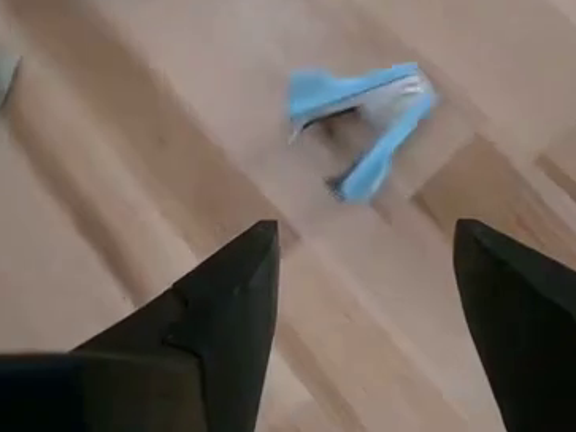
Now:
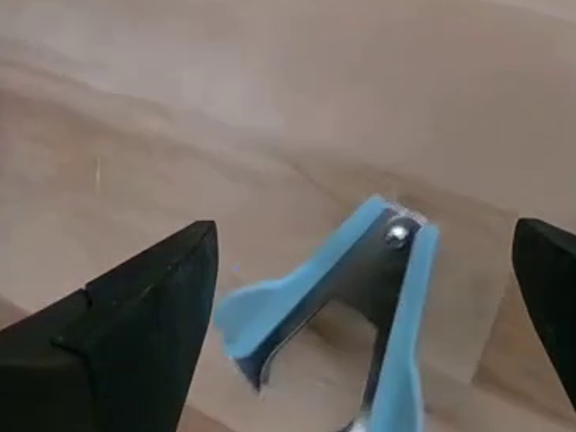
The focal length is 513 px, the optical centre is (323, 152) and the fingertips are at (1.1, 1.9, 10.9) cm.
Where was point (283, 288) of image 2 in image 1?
[331, 83]
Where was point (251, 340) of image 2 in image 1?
[305, 105]
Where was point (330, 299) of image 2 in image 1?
[359, 106]
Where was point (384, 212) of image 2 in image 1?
[410, 74]
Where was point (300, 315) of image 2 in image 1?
[339, 105]
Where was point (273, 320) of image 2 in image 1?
[322, 100]
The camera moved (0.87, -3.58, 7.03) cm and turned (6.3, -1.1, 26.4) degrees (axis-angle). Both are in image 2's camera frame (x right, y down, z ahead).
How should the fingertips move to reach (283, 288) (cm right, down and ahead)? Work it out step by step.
In image 1: (331, 83)
Lens distortion: small
With the camera's turn undone = (331, 83) rotated by (-6.3, 1.1, -26.4) degrees = (322, 139)
Shift in y = 139 - 288 = -149 px
Pixels from centre = 139 - 152 = -13 px
Depth = (focal length · move down - pixels from centre · move ahead) / shift = (513 · (-3.58) - (-13) · 7.03) / (-149) = (-1836.54 - (-91.39)) / (-149) = -1745.15 / (-149) = 11.7 cm
Right of the camera = (x - centre x) · depth / focal length = (283 - 323) · 11.7 / 513 = -0.9 cm
Down from the camera = (y - centre y) · depth / focal length = (288 - 152) · 11.7 / 513 = 3.1 cm
Offset = (right, down, depth) - fingertips = (-0.9, 3.1, 11.7) - (1.1, 1.9, 10.9) = (-2.0, 1.2, 0.8) cm
Between the fingers? maybe
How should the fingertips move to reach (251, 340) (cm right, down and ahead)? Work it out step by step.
In image 1: (305, 105)
Lens distortion: small
With the camera's turn undone = (305, 105) rotated by (-6.3, 1.1, -26.4) degrees = (308, 170)
Shift in y = 170 - 340 = -170 px
Pixels from centre = 170 - 152 = 18 px
Depth = (focal length · move down - pixels from centre · move ahead) / shift = (513 · (-3.58) - 18 · 7.03) / (-170) = (-1836.54 - 126.54) / (-170) = -1963.08 / (-170) = 11.5 cm
Right of the camera = (x - centre x) · depth / focal length = (251 - 323) · 11.5 / 513 = -1.6 cm
Down from the camera = (y - centre y) · depth / focal length = (340 - 152) · 11.5 / 513 = 4.2 cm
Offset = (right, down, depth) - fingertips = (-1.6, 4.2, 11.5) - (1.1, 1.9, 10.9) = (-2.7, 2.3, 0.6) cm
Between the fingers? no
